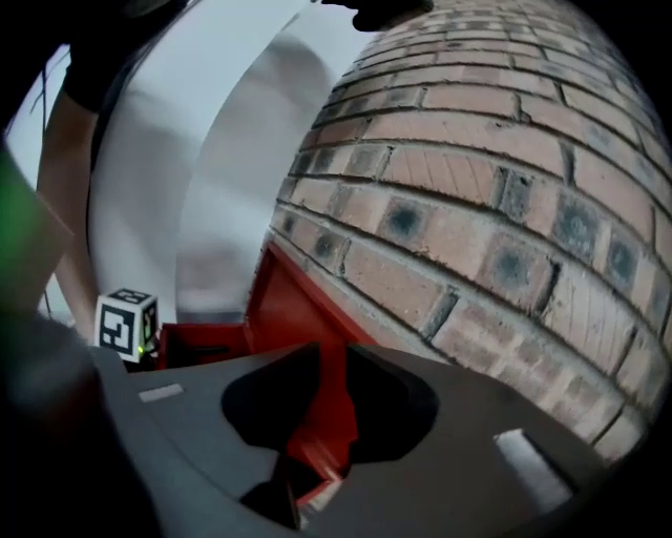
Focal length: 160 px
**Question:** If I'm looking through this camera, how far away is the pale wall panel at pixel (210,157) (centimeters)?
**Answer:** 21.5

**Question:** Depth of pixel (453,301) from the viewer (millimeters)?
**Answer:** 108

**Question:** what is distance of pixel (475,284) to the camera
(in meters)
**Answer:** 0.098

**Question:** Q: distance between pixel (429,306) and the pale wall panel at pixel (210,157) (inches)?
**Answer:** 16.0

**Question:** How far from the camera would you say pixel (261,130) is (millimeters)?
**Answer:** 245

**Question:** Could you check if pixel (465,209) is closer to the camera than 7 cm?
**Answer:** No.

